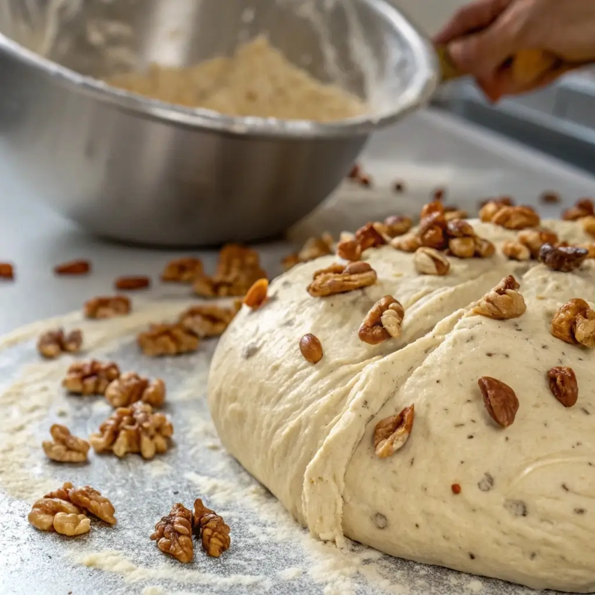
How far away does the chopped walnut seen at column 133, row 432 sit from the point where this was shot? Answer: The chopped walnut seen at column 133, row 432 is at a depth of 17.9 inches.
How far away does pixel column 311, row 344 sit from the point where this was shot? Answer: Pixel column 311, row 344 is at a depth of 16.8 inches.
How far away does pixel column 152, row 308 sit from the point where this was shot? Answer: Pixel column 152, row 308 is at a depth of 21.5 inches.
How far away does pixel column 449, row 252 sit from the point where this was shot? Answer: Pixel column 449, row 252 is at a depth of 18.0 inches.
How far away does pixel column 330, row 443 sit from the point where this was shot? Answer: Pixel column 330, row 443 is at a depth of 16.1 inches.
